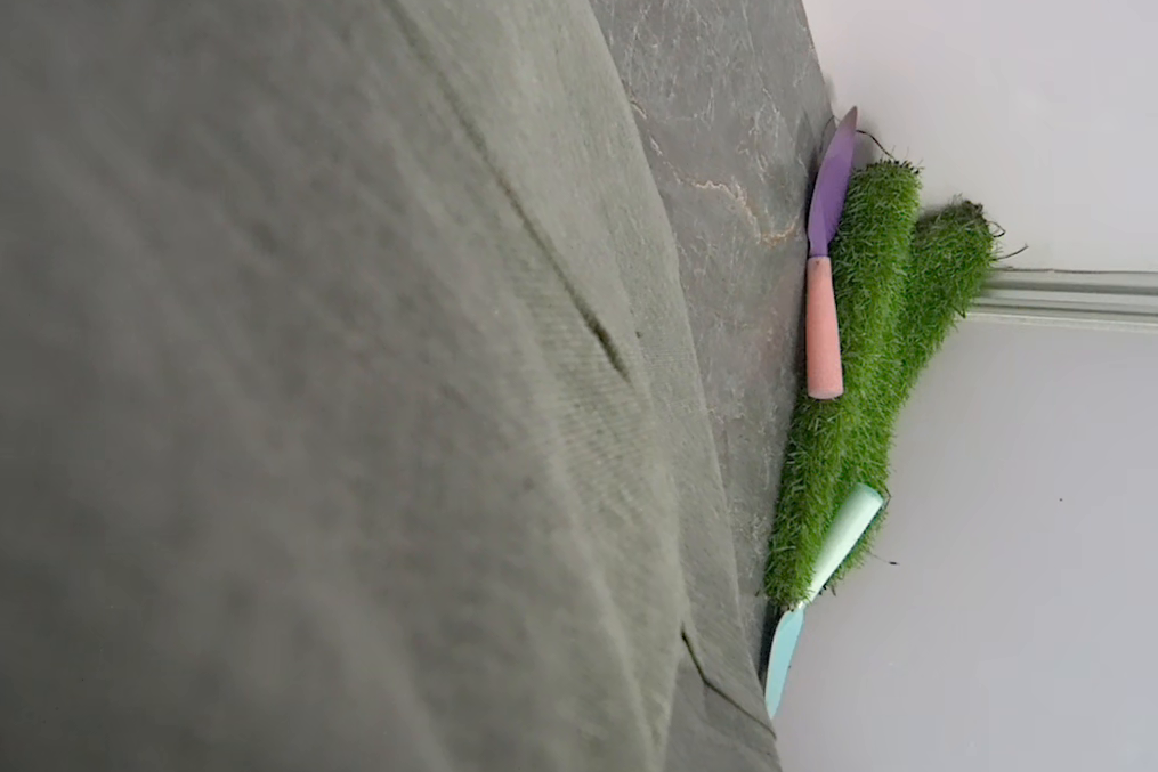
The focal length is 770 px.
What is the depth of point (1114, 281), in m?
0.697
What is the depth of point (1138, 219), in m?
0.634
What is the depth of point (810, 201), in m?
0.590
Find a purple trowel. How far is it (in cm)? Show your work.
Position in the image: (820, 316)
Endpoints: (821, 399), (834, 134)
Span in pixels = sqrt((834 - 821)^2 + (399 - 134)^2) = 265 px
Physical span ≈ 19.0 cm
Distance from the camera = focal length * physical span / span in pixels = 770 * 19.0 / 265 = 55.2 cm
